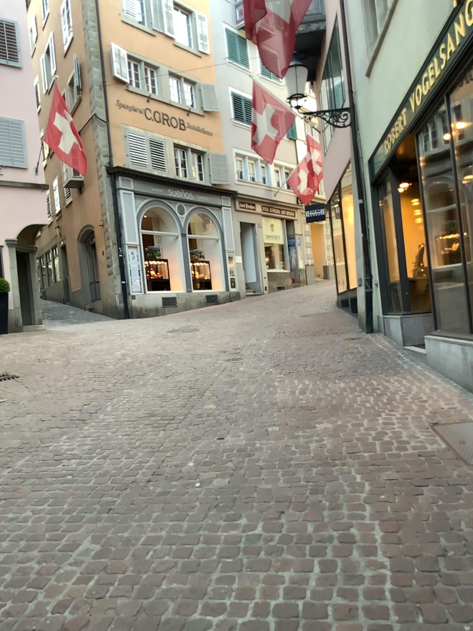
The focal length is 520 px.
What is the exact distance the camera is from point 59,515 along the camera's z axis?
2.99 meters

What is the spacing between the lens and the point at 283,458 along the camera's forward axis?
3.49 meters

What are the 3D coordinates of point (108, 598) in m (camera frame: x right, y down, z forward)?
(-0.53, 1.21, 2.17)

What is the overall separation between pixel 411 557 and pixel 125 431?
2834 millimetres

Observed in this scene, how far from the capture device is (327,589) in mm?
2068

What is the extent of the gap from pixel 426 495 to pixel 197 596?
1.32m

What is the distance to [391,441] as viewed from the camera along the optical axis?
358 cm

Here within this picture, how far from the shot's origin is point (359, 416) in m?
4.20

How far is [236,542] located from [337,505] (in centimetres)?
59

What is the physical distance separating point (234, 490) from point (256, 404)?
1.91 meters

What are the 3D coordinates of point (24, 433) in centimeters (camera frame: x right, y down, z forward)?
(-187, 111, 462)

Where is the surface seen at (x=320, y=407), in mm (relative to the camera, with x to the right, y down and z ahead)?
(748, 865, 4605)

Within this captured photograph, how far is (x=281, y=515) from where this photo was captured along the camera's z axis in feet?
8.85

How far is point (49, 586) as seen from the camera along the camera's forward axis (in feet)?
7.53

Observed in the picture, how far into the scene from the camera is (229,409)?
16.1 ft

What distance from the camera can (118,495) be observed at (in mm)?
3180
